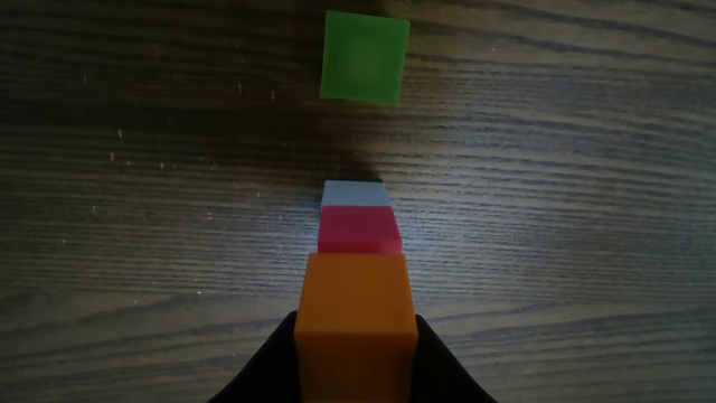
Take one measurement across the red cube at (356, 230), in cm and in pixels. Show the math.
Real size ≈ 2.5 cm
Endpoints: (319, 230), (398, 230)
Apparent size = 398 − 319 = 79 px
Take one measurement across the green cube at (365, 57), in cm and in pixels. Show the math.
Real size ≈ 2.5 cm
Endpoints: (323, 53), (402, 62)
Apparent size = √((402 − 323)² + (62 − 53)²) = 80 px
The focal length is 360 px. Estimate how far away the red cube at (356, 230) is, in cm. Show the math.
Depth = focal length × real size ÷ apparent size = 360 × 2.5 ÷ 79 = 11.4 cm
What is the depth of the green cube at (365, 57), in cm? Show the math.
Depth = focal length × real size ÷ apparent size = 360 × 2.5 ÷ 80 = 11.2 cm
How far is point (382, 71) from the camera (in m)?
0.115
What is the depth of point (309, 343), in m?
0.078
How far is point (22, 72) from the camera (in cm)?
13.7
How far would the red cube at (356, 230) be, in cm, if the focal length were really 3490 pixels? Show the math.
Depth = focal length × real size ÷ apparent size = 3490 × 2.5 ÷ 79 = 110.4 cm
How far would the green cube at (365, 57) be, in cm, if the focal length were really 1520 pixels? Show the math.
Depth = focal length × real size ÷ apparent size = 1520 × 2.5 ÷ 80 = 47.5 cm
